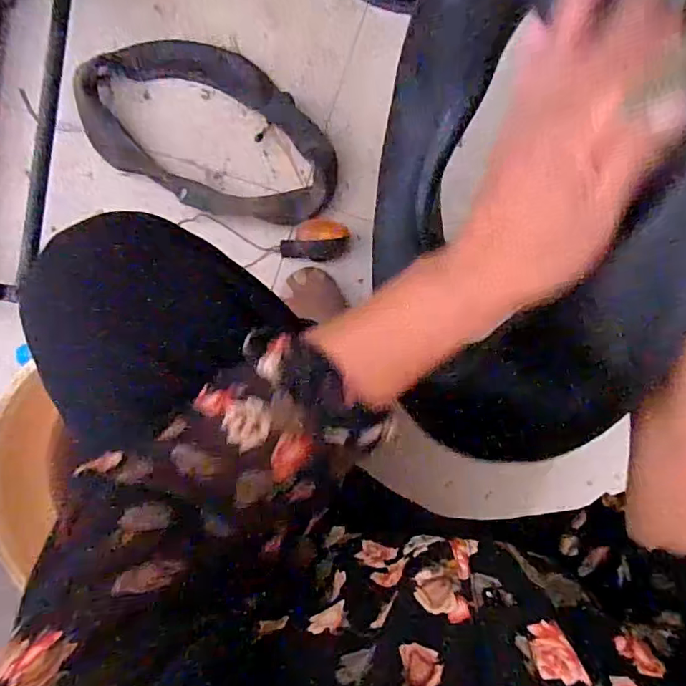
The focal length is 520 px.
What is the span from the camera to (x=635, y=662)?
24.7 centimetres

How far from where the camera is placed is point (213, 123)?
2.525 feet

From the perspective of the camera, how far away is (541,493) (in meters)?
0.534

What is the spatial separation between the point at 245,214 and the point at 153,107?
0.213 meters

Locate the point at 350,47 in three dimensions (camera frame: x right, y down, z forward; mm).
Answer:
(11, -429, 756)

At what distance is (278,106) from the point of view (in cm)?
75.7

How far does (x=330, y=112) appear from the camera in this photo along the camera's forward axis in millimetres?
744

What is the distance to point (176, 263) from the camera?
0.383 m

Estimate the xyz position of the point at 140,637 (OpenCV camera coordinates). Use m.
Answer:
(-0.082, 0.120, 0.212)

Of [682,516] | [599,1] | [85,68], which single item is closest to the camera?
[599,1]

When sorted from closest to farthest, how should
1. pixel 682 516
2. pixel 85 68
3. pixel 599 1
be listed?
pixel 599 1 → pixel 682 516 → pixel 85 68

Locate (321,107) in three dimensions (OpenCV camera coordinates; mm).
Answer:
(-31, -336, 744)

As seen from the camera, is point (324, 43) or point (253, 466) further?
point (324, 43)

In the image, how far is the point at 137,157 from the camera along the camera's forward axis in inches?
30.04

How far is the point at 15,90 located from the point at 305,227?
0.488m

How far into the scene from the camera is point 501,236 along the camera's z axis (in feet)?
0.837

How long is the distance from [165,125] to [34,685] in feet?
2.470

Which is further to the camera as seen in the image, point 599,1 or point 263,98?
point 263,98

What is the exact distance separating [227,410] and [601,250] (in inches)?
7.89

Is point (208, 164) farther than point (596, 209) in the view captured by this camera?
Yes

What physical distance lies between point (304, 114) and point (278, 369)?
589mm

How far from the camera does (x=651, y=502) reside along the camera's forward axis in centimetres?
29.8

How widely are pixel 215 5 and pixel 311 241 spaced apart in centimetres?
38.7
